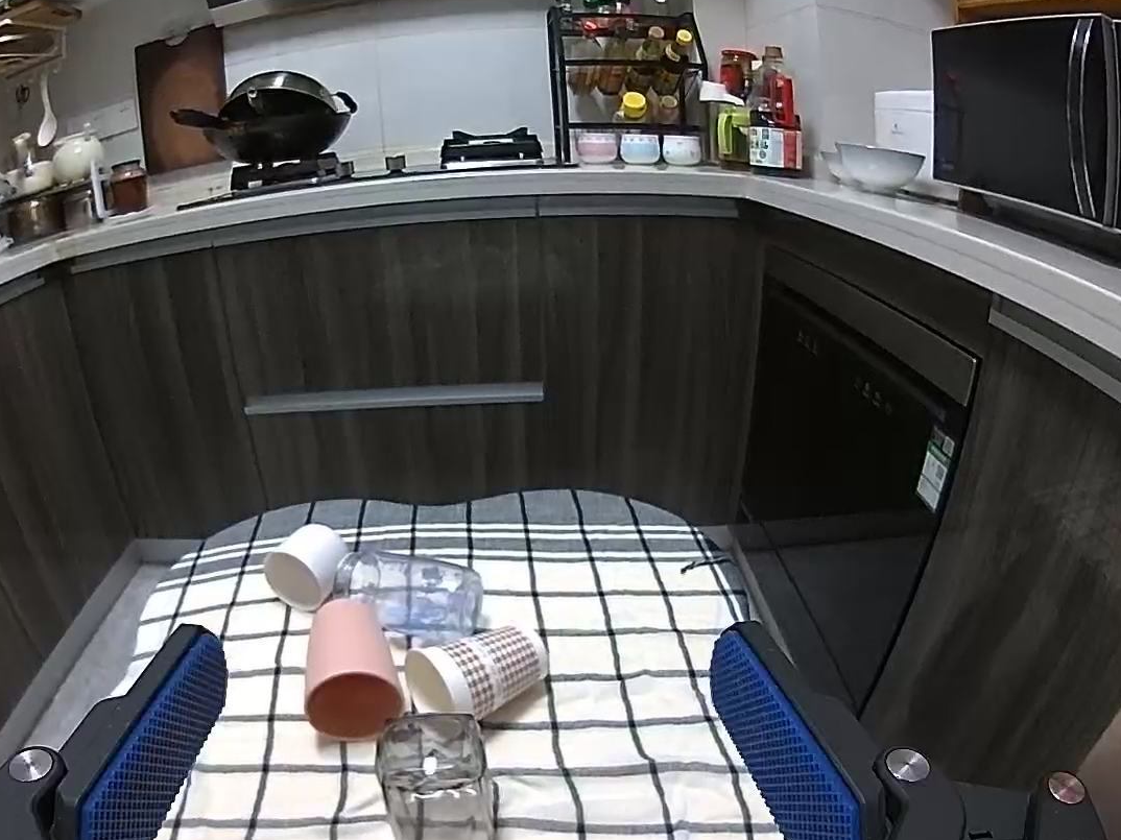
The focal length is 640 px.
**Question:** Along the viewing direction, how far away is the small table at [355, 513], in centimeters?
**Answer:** Looks like 74.0 cm.

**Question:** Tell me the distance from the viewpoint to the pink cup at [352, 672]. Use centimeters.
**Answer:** Around 42.3 cm.

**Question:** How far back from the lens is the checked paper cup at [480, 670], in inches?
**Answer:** It's 17.3 in away.

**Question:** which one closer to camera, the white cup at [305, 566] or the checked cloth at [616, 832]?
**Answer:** The checked cloth is closer.

